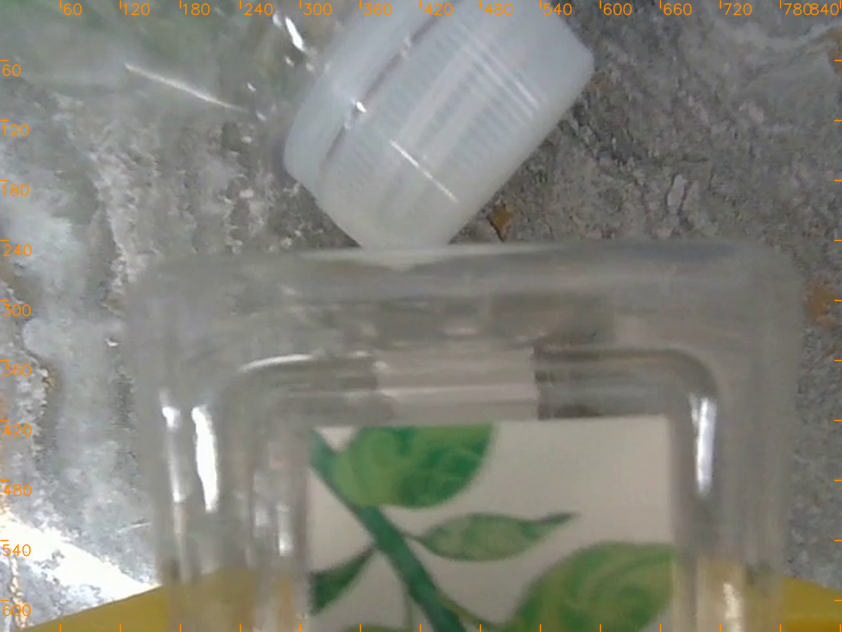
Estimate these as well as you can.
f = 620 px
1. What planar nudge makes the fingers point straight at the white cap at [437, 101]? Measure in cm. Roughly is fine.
The planar move that aligns the end effector with the white cap at [437, 101] is 0 cm left and 7 cm up.
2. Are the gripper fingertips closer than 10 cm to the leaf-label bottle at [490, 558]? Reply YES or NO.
YES
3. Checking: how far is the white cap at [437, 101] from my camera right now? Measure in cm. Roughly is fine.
The distance from the camera to the white cap at [437, 101] comes out to 5 cm.
